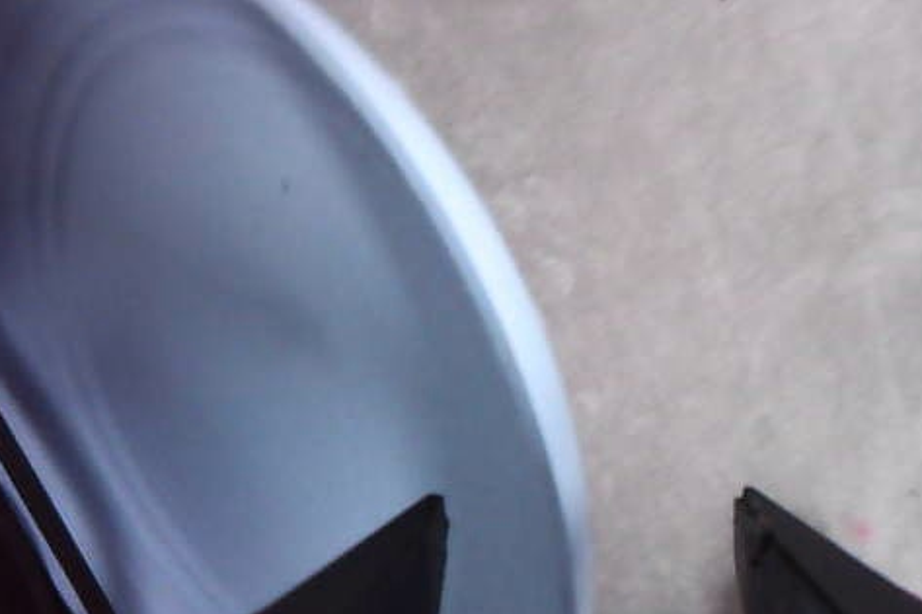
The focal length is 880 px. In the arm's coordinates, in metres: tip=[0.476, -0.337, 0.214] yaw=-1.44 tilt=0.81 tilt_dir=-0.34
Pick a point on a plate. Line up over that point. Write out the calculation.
Plate: pixel (207, 344)
Spot straight below the gripper: (474, 583)
Offset right in the image ~ -0.052 m
Offset up in the image ~ 0.053 m
Image right, in the arm's axes = (cos(yaw), sin(yaw)) = (cos(-1.44), sin(-1.44)) = (0.130, -0.991)
Image up, in the arm's axes = (-sin(yaw), cos(yaw)) = (0.991, 0.130)
Move = offset right * image right + offset up * image up = -0.052 * (0.130, -0.991) + 0.053 * (0.991, 0.130) = (0.046, 0.058) m
Target = tip + move = (0.476, -0.337) + (0.046, 0.058) = (0.522, -0.279) m
Distance to move = sqrt(0.046**2 + 0.058**2) = 0.074 m
Lined up to begin with (within 0.02 m)? 0.074 >= 0.02, so no
